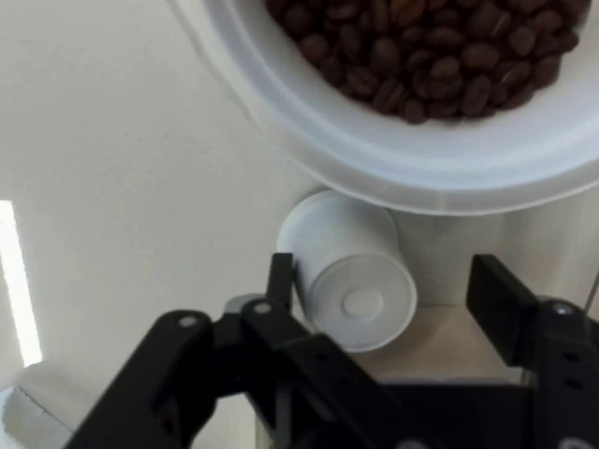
Query: Are the camera and the white cup at (361, 303) separated by more than 70 millimeters?
Result: yes
Query: What's the distance from my viewpoint to pixel (479, 183) (mm)? Just the number.
Result: 121
Query: From where this photo was taken, how far away is pixel (498, 140) (mm)? Just the number.
Result: 131
Query: Estimate the camera's range to pixel (402, 34). Answer in mm. Just the number.
Result: 132
Query: is pixel (400, 42) behind pixel (194, 163) depth-wise
Result: no
Query: Is it pixel (389, 395) or pixel (296, 31) that's closer to the camera?
Result: pixel (389, 395)
